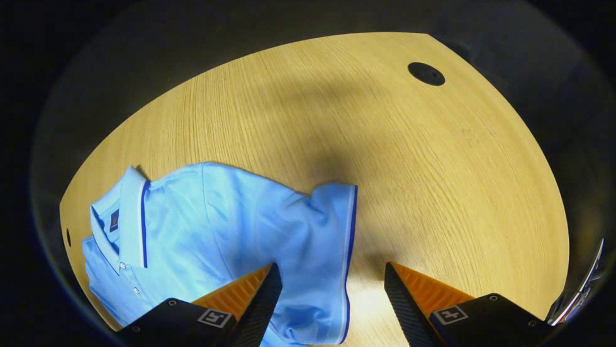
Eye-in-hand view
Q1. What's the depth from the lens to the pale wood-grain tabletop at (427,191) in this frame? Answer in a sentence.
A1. Relative to the camera, the pale wood-grain tabletop at (427,191) sits at a depth of 140 mm.

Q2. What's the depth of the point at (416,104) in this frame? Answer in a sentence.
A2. Relative to the camera, the point at (416,104) sits at a depth of 172 mm.

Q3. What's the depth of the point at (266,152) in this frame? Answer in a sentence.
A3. Relative to the camera, the point at (266,152) sits at a depth of 165 mm.

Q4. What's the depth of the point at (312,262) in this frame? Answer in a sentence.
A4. Relative to the camera, the point at (312,262) sits at a depth of 132 mm.

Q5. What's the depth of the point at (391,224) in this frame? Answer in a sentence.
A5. Relative to the camera, the point at (391,224) sits at a depth of 134 mm.

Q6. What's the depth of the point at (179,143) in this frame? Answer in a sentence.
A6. Relative to the camera, the point at (179,143) sits at a depth of 181 mm.

